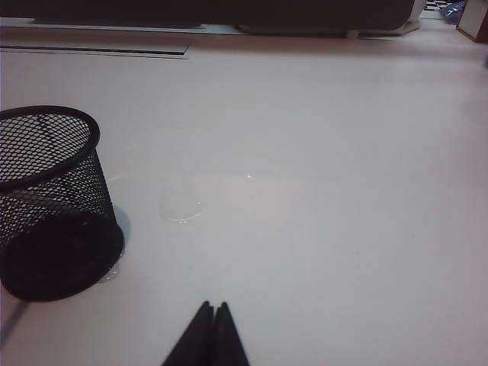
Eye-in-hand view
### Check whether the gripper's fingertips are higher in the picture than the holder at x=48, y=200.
No.

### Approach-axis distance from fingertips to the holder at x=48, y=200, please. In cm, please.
The remaining forward travel before the fingers are even with the holder at x=48, y=200 is 10.1 centimetres.

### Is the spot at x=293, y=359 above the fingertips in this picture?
No.

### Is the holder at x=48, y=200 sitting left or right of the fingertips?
The side of the gripper that the holder at x=48, y=200 is on is the left.

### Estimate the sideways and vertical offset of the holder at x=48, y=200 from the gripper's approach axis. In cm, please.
In the gripper frame, pointing the fingers straight at the holder at x=48, y=200 calls for a shift of 10.8 centimetres to the left and 3.2 centimetres down.

